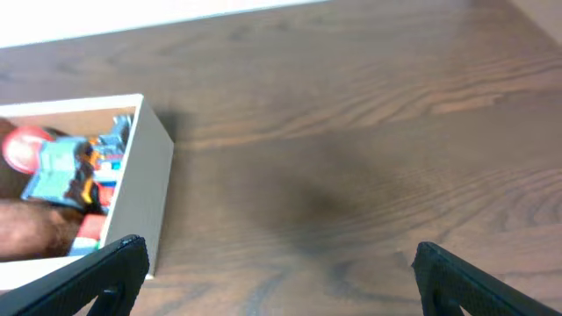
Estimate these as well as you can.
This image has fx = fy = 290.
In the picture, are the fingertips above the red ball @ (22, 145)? Nope.
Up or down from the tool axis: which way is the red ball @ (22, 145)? down
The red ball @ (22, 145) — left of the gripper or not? Yep.
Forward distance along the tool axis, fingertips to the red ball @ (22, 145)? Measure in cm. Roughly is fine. 23
